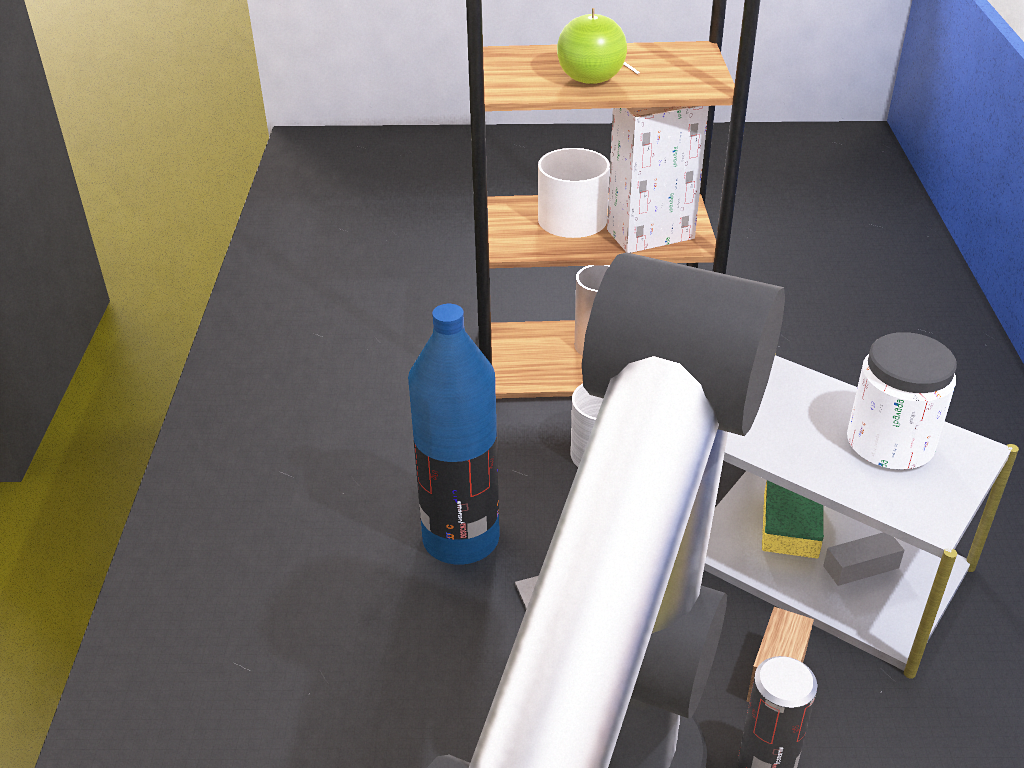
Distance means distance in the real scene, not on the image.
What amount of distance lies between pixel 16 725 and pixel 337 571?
37.53 inches

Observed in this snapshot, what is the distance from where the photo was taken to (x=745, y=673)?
3.742 ft

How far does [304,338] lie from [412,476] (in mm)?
329

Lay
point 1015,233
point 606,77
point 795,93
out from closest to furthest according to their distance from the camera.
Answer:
point 606,77
point 1015,233
point 795,93

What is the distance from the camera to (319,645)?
1.174 metres

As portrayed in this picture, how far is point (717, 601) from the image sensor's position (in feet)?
2.956

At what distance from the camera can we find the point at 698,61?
1.304 m

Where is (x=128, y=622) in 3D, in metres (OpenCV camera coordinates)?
(-0.406, 0.252, 1.200)

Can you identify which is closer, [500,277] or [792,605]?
[792,605]

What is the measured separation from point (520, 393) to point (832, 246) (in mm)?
605

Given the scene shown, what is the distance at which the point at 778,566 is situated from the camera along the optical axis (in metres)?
1.236

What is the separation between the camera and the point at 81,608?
2.067 m

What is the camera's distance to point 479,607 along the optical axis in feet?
3.972

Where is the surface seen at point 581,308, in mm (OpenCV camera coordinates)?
(91, -99, 1493)

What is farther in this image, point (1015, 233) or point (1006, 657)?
point (1015, 233)

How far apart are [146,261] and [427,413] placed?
2072mm

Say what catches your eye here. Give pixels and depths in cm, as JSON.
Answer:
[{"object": "sponge", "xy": [791, 523], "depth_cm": 123.8}, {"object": "can", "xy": [777, 714], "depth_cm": 96.6}]

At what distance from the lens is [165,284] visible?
2889 millimetres
